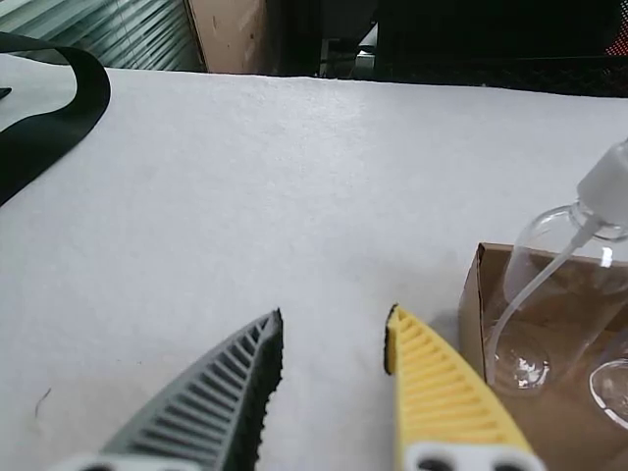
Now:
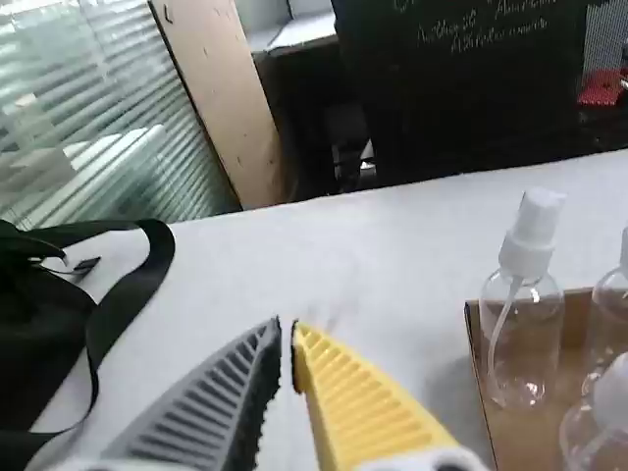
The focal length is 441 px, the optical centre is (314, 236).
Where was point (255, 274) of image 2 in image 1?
[206, 153]
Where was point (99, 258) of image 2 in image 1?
[9, 90]
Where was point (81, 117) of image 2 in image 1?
out of view
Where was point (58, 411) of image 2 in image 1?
out of view
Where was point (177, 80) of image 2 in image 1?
out of view
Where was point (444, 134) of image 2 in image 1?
[465, 39]
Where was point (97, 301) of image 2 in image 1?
out of view
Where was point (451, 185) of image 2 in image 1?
[465, 100]
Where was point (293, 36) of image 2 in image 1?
out of view
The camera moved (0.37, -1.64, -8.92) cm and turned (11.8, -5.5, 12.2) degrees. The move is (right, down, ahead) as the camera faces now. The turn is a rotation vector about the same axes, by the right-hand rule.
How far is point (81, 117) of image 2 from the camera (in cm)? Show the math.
Match in image 1: out of view, so can't triangulate
Depth ≈ 78.7 cm
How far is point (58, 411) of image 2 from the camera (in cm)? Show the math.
Match in image 1: out of view, so can't triangulate
Depth ≈ 40.0 cm
